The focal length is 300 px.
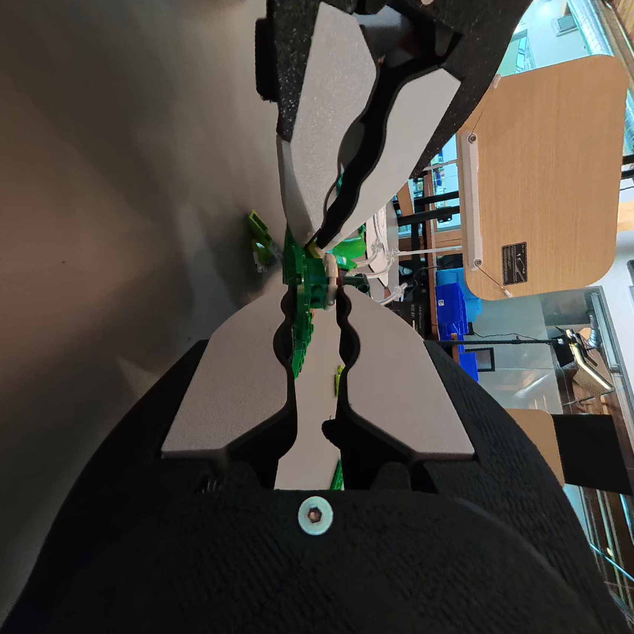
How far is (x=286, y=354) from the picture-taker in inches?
4.11

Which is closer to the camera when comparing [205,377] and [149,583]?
[149,583]

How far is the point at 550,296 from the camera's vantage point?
3.593 meters

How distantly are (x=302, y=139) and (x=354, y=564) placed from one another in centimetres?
12.6

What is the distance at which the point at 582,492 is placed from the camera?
3169mm

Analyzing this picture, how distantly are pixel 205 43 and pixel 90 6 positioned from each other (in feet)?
0.239

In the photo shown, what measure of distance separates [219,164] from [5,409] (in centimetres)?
14.8

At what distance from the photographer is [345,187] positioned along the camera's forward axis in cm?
14.3

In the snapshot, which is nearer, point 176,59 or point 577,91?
point 176,59

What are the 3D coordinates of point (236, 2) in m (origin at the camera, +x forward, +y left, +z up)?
(0.195, 0.054, 0.213)

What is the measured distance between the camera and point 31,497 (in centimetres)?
9.1

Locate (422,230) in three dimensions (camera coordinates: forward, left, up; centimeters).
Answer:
(222.3, -79.2, 65.3)

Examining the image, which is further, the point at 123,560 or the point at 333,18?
the point at 333,18

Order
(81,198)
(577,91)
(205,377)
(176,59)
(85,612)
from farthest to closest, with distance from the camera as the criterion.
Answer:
(577,91), (176,59), (81,198), (205,377), (85,612)

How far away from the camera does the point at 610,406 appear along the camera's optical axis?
3321mm

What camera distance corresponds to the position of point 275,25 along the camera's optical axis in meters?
0.088

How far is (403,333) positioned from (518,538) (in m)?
0.057

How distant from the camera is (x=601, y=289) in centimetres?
332.7

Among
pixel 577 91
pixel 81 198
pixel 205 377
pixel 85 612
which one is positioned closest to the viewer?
pixel 85 612

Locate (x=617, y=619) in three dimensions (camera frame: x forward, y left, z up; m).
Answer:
(0.044, -0.043, -0.043)

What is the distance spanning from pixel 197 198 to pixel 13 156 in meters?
0.074

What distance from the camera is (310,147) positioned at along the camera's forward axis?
11.6cm

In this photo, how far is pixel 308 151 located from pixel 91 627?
0.134 metres
